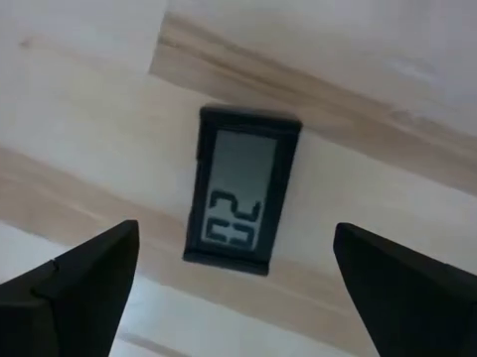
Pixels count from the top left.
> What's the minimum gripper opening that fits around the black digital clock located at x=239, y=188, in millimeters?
about 35 millimeters
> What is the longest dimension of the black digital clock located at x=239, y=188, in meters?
about 0.065 meters
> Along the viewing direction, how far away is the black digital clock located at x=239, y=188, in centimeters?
about 12.4 centimeters
